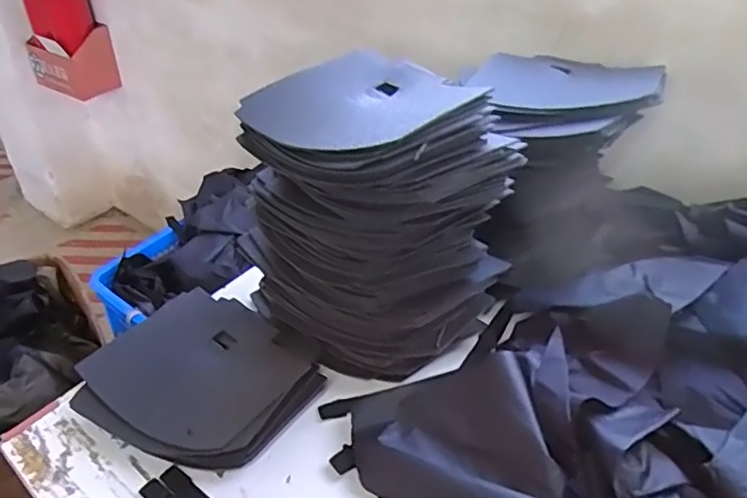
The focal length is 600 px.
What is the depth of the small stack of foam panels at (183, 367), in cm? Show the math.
Edges: (71, 406), (325, 377)
True size ≈ 29.2 cm
Apparent size = √((325 − 71)² + (406 − 377)²) = 256 px
Depth = focal length × true size / apparent size = 600 × 29.2 / 256 = 68.4 cm
